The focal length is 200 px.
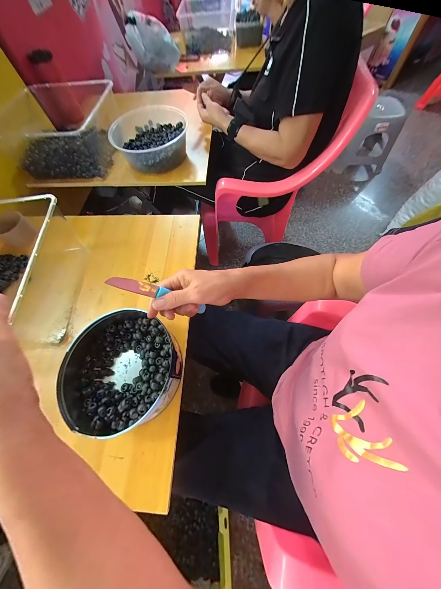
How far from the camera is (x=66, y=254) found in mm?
517

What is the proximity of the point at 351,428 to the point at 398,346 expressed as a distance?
92 millimetres

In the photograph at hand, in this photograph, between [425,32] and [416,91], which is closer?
[425,32]

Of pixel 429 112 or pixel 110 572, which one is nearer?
pixel 110 572

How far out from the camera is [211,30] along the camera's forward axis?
4.235ft

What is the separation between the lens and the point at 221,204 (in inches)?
28.25

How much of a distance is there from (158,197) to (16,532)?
119.2cm

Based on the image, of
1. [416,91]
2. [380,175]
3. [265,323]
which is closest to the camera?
[265,323]

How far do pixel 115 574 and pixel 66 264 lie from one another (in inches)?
21.71

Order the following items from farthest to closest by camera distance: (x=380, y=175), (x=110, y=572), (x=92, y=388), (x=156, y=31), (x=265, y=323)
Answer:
(x=380, y=175) → (x=156, y=31) → (x=265, y=323) → (x=92, y=388) → (x=110, y=572)

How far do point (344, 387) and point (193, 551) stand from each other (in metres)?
0.78

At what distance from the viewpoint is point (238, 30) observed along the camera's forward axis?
1.21m

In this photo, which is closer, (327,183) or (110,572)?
(110,572)

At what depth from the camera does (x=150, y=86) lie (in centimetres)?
150.5

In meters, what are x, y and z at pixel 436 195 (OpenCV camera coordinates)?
(0.894, -0.416, 0.864)

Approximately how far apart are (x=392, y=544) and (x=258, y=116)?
33.70 inches

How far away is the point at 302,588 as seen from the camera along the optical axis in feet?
1.01

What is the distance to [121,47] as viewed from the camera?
3.494ft

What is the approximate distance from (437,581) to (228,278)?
0.28 meters

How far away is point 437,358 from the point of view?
16.6 centimetres

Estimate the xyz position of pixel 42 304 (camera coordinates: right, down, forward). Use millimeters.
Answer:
(-403, 20, 450)

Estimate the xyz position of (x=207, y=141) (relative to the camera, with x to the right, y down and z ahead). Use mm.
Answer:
(-46, -545, 700)

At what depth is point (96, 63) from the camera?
94.5 cm
